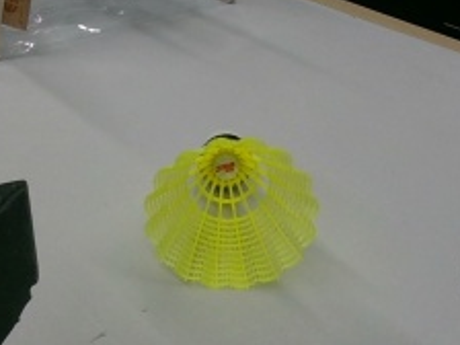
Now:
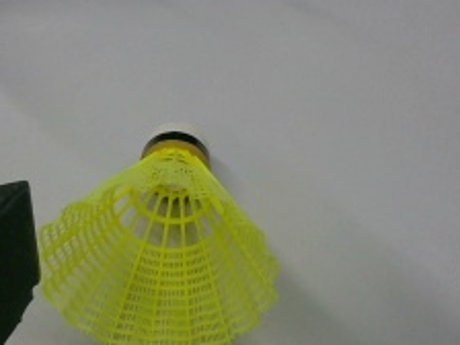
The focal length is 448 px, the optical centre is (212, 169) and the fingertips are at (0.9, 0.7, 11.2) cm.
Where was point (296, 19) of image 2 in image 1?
[303, 74]
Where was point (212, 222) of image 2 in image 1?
[259, 198]
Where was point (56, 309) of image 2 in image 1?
[152, 242]
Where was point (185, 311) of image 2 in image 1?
[241, 260]
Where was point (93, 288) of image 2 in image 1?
[173, 237]
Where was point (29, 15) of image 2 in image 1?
[89, 60]
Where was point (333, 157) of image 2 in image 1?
[343, 166]
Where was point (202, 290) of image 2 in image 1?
[252, 246]
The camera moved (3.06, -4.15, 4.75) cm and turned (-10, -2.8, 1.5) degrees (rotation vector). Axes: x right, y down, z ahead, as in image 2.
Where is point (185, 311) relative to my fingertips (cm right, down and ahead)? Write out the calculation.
Match in image 1: (241, 260)
Lens distortion: small
Without the rotation = (241, 260) rotated by (10, 2.8, -1.5) degrees = (264, 180)
Shift in y = 180 - 311 = -131 px
Pixels from centre = 180 - 169 = 11 px
Depth = (focal length × move down - pixels from centre × move ahead) / shift = (448 × (-4.15) - 11 × 4.75) / (-131) = (-1859.2 - 52.25) / (-131) = -1911.45 / (-131) = 14.6 cm
Right of the camera = (x - centre x) × depth / focal length = (185 - 212) × 14.6 / 448 = -0.9 cm
Down from the camera = (y - centre y) × depth / focal length = (311 - 169) × 14.6 / 448 = 4.6 cm
Offset = (right, down, depth) - fingertips = (-0.9, 4.6, 14.6) - (0.9, 0.7, 11.2) = (-1.8, 3.9, 3.4) cm
Is that point where the fingertips would close? no
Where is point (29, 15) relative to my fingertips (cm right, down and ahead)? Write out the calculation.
Match in image 1: (89, 60)
Lens distortion: small
Without the rotation = (89, 60) rotated by (10, 2.8, -1.5) degrees = (102, -22)
Shift in x = 102 - 29 = 73 px
Pixels from centre = 102 - 212 = -110 px
Depth = (focal length × move right - pixels from centre × move ahead) / shift = (448 × 3.06 - (-110) × 4.75) / 73 = (1370.88 - (-522.5)) / 73 = 1893.38 / 73 = 25.9 cm
Right of the camera ≈ -10.7 cm
Down from the camera ≈ -9.0 cm
Offset = (right, down, depth) - fingertips = (-10.7, -9.0, 25.9) - (0.9, 0.7, 11.2) = (-11.6, -9.7, 14.7) cm
Is that point where the fingertips would close? no
